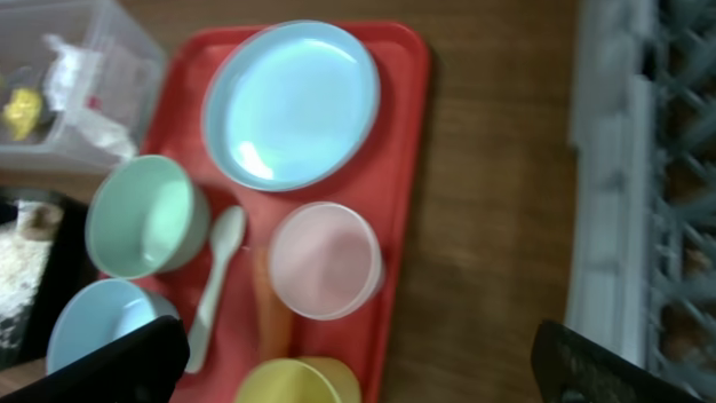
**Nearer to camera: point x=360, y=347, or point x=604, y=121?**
Point x=604, y=121

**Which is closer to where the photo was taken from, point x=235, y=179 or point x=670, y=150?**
Point x=670, y=150

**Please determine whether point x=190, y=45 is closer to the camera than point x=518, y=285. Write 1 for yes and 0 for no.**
0

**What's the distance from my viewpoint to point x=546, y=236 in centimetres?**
Roughly 29.5 centimeters

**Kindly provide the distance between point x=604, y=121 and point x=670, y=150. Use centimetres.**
Roughly 7.3 centimeters

